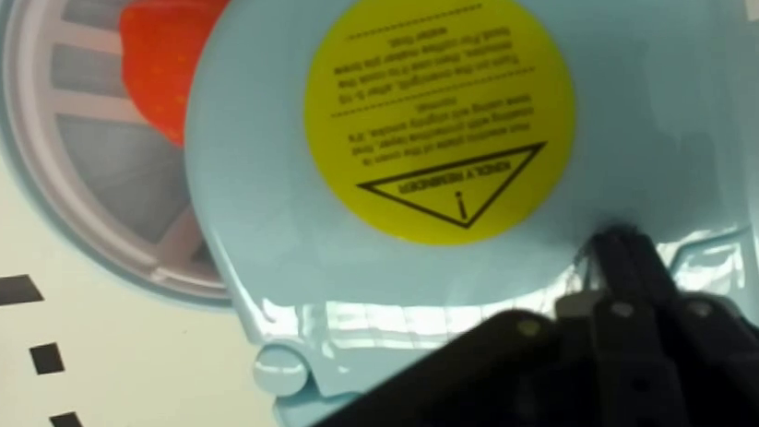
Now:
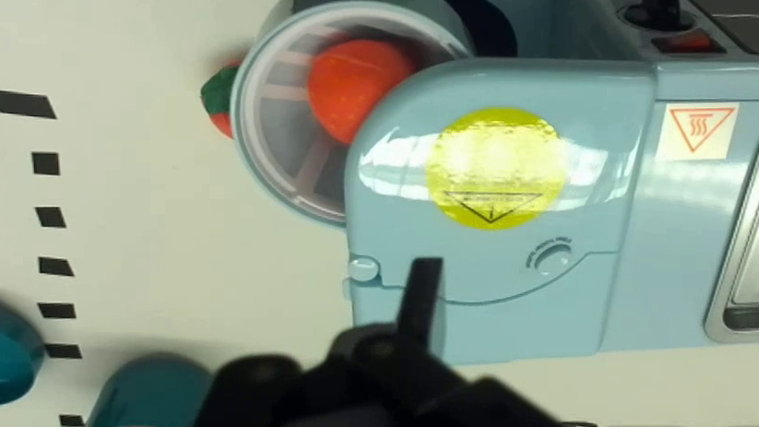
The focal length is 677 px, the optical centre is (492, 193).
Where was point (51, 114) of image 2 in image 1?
[37, 296]
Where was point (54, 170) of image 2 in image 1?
[57, 365]
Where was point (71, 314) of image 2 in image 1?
out of view
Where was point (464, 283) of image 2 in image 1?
hidden
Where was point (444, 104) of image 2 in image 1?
[294, 8]
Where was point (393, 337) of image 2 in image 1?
on the gripper
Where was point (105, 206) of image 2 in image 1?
[121, 399]
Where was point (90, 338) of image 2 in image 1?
out of view
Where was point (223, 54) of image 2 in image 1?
hidden
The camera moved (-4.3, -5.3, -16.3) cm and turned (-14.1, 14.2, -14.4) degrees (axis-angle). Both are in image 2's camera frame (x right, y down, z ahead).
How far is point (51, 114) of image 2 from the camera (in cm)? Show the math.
Match in image 1: (37, 296)
Lens distortion: small
Corrected for the turn = (37, 296) rotated by (14.1, -14.2, 14.4) degrees = (-264, -38)
Shift in x = -264 − 51 = -315 px
Pixels from centre = -264 − 492 = -756 px
Depth = (focal length × move right − pixels from centre × move ahead) / shift = (677 × (-4.3) − (-756) × (-16.3)) / (-315) = (-2911.1 − 12322.8) / (-315) = -15233.9 / (-315) = 48.4 cm
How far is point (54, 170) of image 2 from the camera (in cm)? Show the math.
Match in image 1: (57, 365)
Lens distortion: small
Corrected for the turn = (57, 365) rotated by (14.1, -14.2, 14.4) degrees = (-238, 54)
Shift in x = -238 − 54 = -292 px
Pixels from centre = -238 − 492 = -730 px
Depth = (focal length × move right − pixels from centre × move ahead) / shift = (677 × (-4.3) − (-730) × (-16.3)) / (-292) = (-2911.1 − 11899) / (-292) = -14810.1 / (-292) = 50.7 cm
